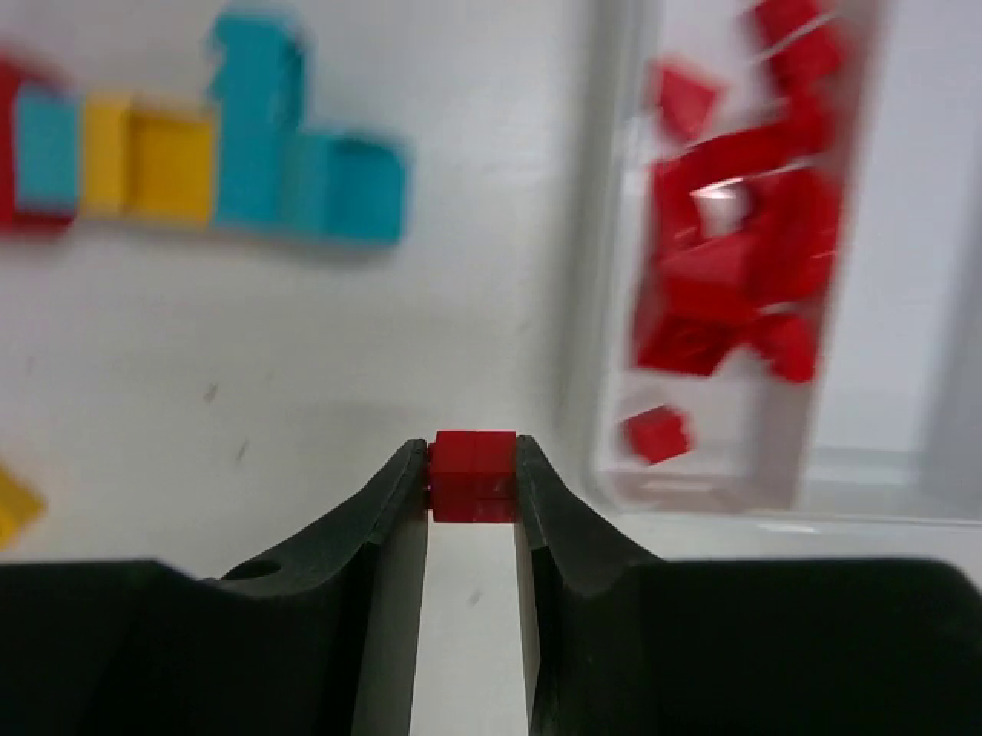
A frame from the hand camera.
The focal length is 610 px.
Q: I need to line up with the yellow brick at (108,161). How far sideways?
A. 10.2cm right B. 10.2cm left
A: B.
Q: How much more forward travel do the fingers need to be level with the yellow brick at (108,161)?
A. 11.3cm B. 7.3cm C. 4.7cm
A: B.
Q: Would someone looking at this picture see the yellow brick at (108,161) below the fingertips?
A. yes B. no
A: B.
